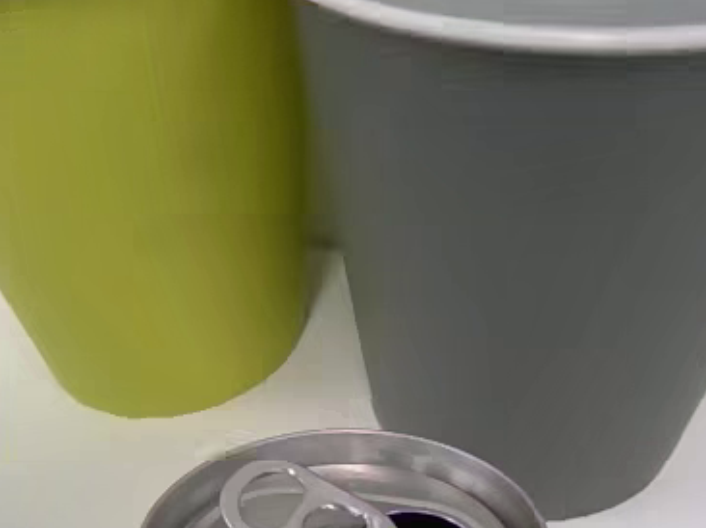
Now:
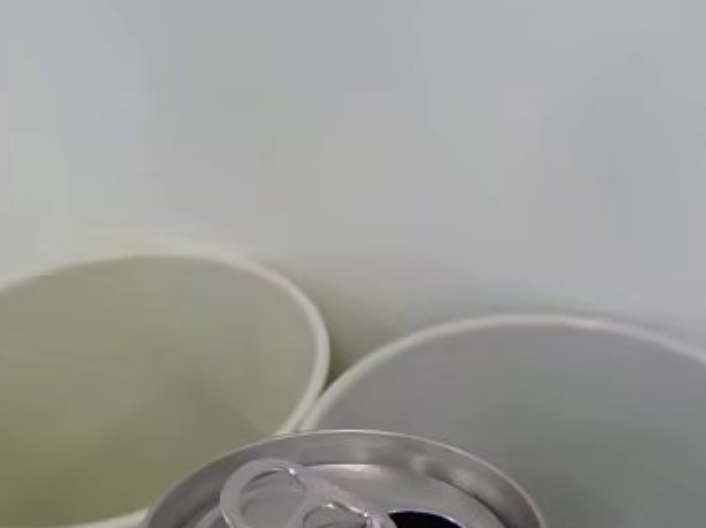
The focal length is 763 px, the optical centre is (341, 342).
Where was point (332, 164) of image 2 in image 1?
out of view
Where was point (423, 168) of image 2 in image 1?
out of view
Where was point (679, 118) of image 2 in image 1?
out of view
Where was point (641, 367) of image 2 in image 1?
out of view
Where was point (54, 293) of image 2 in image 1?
out of view
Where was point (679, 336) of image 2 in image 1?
out of view
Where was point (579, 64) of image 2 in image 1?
out of view
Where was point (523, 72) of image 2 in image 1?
out of view
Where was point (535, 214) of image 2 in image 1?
out of view
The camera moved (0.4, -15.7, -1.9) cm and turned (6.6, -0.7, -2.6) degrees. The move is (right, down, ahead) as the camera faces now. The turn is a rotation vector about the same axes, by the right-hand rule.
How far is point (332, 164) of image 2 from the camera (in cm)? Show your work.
In image 1: out of view, so can't triangulate
Estimated depth ≈ 35.3 cm
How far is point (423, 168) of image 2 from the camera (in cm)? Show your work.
In image 1: out of view, so can't triangulate
Estimated depth ≈ 33.7 cm
